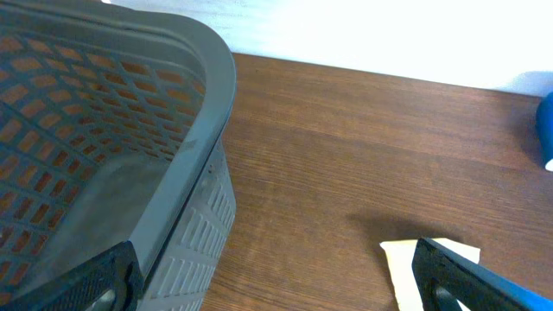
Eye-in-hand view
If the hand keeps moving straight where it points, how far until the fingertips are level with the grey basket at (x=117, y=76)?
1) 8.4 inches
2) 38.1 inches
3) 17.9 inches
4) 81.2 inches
1)
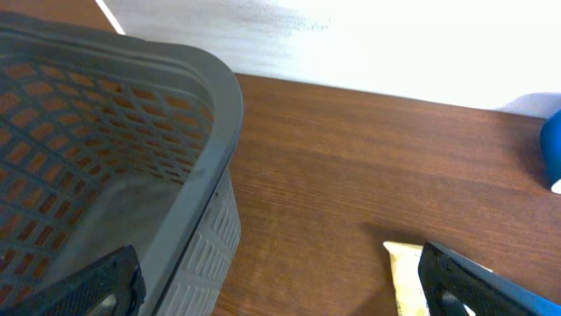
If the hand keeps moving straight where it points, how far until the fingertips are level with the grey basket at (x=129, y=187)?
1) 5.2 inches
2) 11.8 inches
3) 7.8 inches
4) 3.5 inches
2)
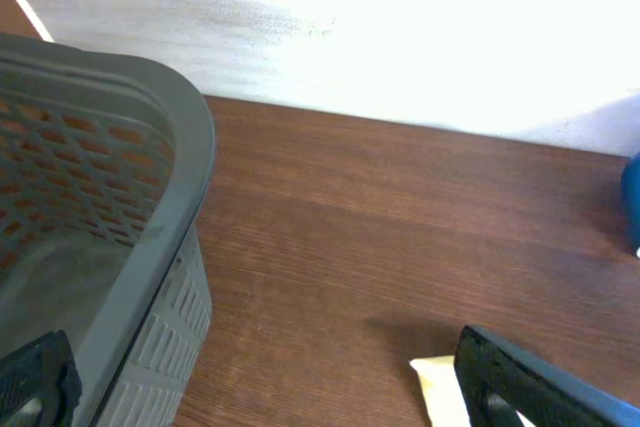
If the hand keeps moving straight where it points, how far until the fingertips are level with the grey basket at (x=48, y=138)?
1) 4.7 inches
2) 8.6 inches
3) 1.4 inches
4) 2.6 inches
2)
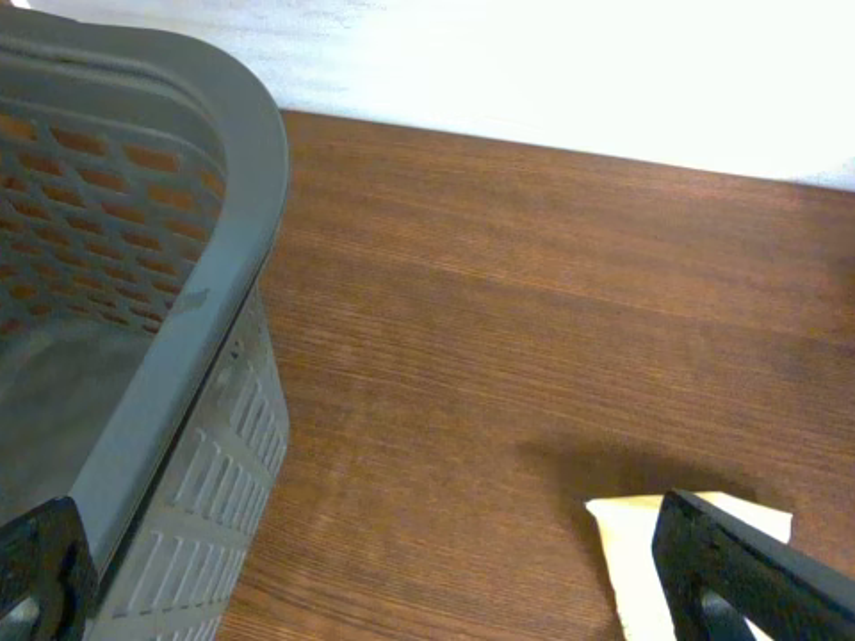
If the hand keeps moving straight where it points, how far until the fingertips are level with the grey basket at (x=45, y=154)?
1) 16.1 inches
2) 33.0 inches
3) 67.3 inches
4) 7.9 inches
4)
